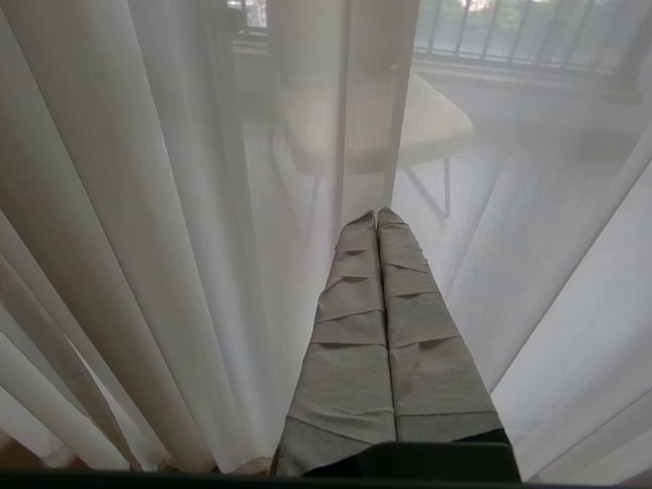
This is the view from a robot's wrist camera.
What's the straight distance from the sheer curtain at column 106, row 204 over to the surface at column 94, row 197 (mm)?

13 mm

Estimate how far from the lens the sheer curtain at column 106, row 204 is. [mm]

458 mm

What's the z-distance of the surface at column 68, row 185 from the camera (mm)?

437 mm

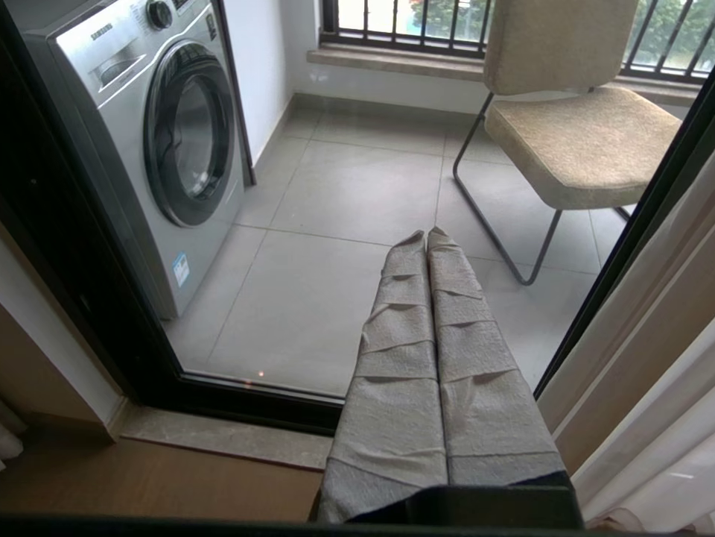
What's the straight distance from the surface at column 89, row 368 over to the balcony floor at column 346, row 195 (mm)?

856 mm

Estimate how far from the lens the surface at column 325, row 177 is. [mm]

1580 mm

What's the z-distance of the balcony floor at column 346, row 195 from the camera (mm)?

1533 mm

